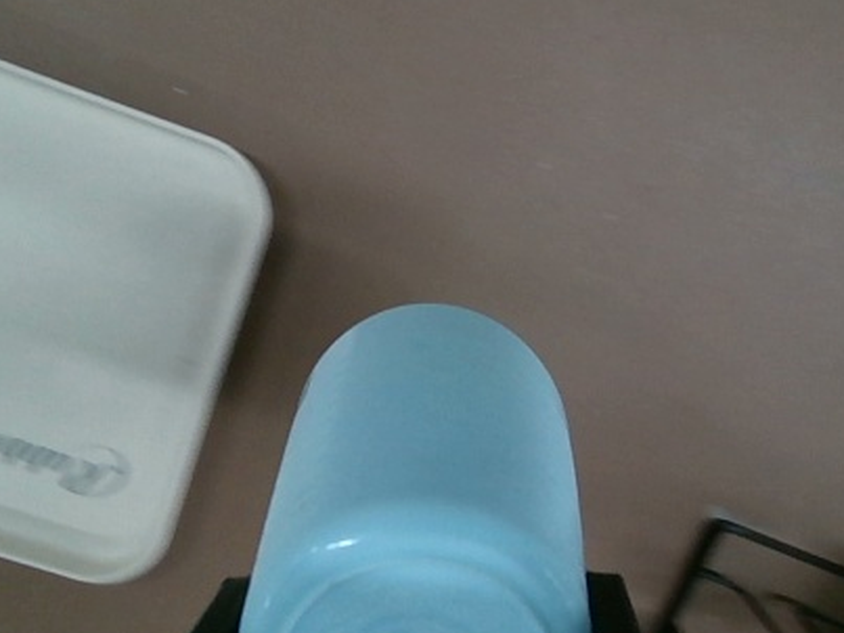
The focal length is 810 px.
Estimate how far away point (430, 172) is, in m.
0.365
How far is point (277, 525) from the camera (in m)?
0.137
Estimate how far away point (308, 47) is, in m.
0.352
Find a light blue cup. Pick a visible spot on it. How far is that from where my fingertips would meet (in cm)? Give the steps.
Where the fingertips would meet: at (424, 611), depth ≈ 16.4 cm
Light blue cup: at (415, 621), depth ≈ 12.4 cm
Forward = object depth - fingertip depth = 12.4 - 16.4 = -4.0 cm
Right of the fingertips ≈ 0.1 cm
Down from the fingertips ≈ -1.4 cm
Total distance = √(forward² + right² + down²) = √((-4.0)² + 0.1² + (-1.4)²) = 4.2 cm
